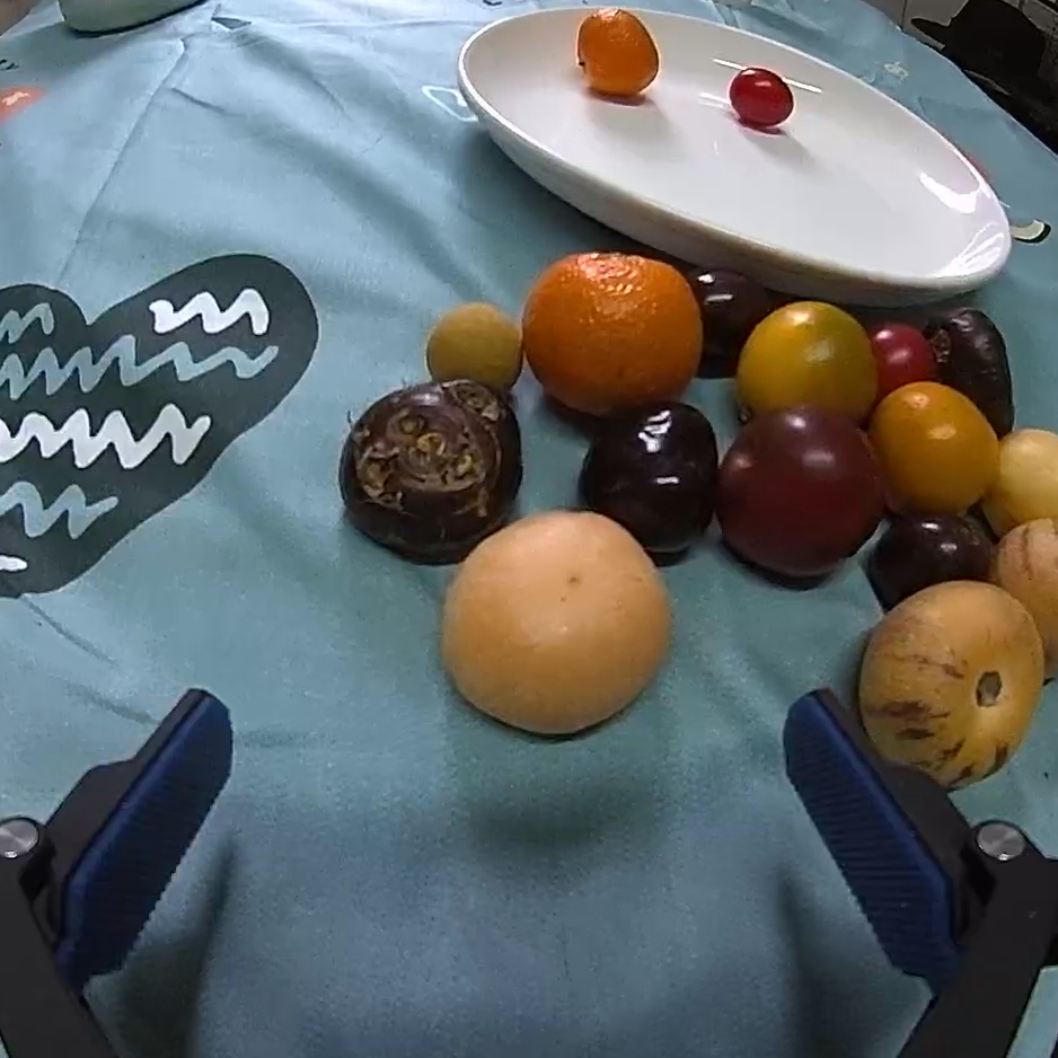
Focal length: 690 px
1. Which direction, right or left, gets the white plate near (853, 201) over to the pale round fruit near (558, 602)?
Left
2. From the camera's view, compared with the red round fruit near (802, 476), is the pale round fruit near (558, 602) right or left?
Left
3. Is the pale round fruit near (558, 602) narrow enough to fit between fingers with a 100 mm opening?
Yes
4. The white plate near (853, 201) is the target. Does the red round fruit near (802, 476) need to go farther from the camera or closer to it to reach it? Answer with one word.
Farther
